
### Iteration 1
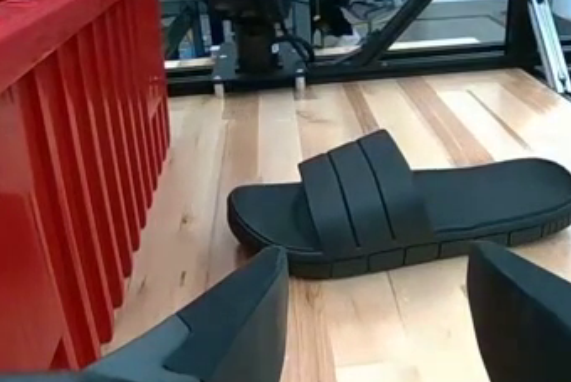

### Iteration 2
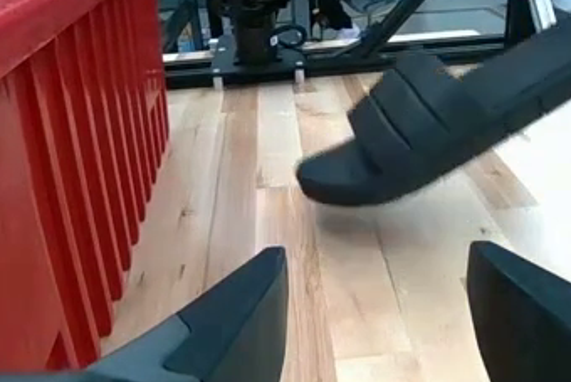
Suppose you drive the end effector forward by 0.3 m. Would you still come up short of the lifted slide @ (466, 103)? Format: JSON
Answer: {"answer": false}
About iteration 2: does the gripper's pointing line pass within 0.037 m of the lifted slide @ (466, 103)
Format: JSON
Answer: {"answer": false}
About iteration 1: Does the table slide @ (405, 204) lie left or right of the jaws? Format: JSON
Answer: {"answer": "right"}
